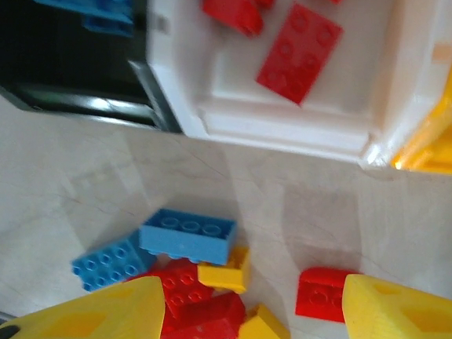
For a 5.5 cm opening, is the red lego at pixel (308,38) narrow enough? Yes.
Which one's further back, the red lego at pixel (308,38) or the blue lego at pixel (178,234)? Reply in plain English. The blue lego is further.
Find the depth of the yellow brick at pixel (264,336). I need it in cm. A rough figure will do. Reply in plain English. It's 24 cm away.
